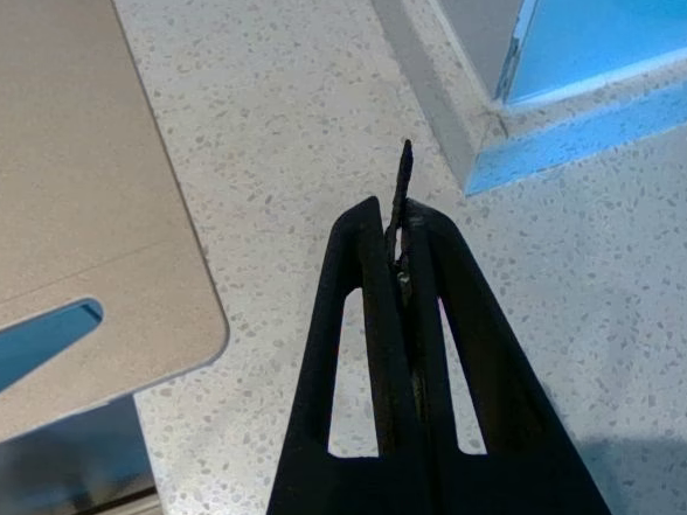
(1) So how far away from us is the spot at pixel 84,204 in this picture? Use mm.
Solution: 352 millimetres
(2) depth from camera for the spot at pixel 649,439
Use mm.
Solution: 314 millimetres
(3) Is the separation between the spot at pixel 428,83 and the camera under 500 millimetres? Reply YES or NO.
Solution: YES
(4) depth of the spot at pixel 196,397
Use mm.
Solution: 321 millimetres
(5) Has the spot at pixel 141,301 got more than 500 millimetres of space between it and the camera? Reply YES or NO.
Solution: NO
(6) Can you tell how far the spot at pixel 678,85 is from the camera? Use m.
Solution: 0.338 metres
